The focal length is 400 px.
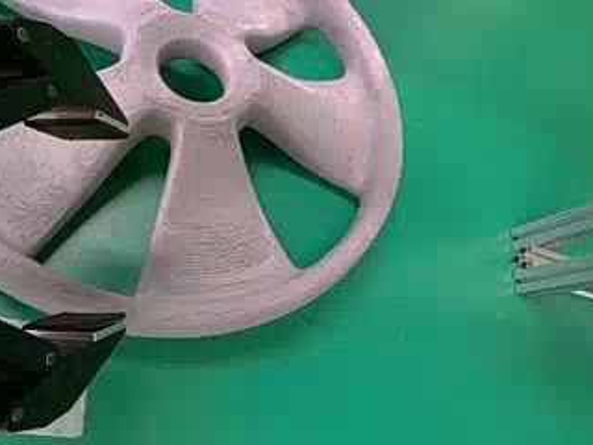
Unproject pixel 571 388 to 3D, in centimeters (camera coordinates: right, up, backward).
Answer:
(23.8, -14.4, -34.0)

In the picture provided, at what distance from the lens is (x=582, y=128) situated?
1.586 feet

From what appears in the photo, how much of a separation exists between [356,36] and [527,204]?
24.0cm

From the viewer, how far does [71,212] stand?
0.687ft

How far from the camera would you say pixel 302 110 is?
26.3 centimetres

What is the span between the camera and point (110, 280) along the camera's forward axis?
21.7cm

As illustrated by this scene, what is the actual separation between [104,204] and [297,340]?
14.1 cm

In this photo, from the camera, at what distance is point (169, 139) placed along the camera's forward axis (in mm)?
226

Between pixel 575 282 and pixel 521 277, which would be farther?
pixel 521 277

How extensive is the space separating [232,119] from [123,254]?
3.84 inches

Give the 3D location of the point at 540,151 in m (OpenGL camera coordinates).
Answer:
(0.265, 0.078, -0.432)

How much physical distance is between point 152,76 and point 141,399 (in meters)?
0.17

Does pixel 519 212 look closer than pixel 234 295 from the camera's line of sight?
No

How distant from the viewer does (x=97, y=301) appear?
0.580 feet

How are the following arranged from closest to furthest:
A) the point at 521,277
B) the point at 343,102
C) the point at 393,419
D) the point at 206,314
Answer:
the point at 206,314 < the point at 393,419 < the point at 343,102 < the point at 521,277

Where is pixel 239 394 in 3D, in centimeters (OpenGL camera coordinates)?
(-3.3, -9.9, -22.9)

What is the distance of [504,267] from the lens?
351 millimetres

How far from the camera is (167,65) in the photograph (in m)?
0.28

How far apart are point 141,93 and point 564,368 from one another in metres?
0.39

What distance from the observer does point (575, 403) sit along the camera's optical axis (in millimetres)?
335

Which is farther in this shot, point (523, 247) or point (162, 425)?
point (523, 247)

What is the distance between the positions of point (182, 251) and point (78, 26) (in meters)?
0.15

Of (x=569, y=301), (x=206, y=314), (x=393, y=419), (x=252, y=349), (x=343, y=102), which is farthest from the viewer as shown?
(x=569, y=301)
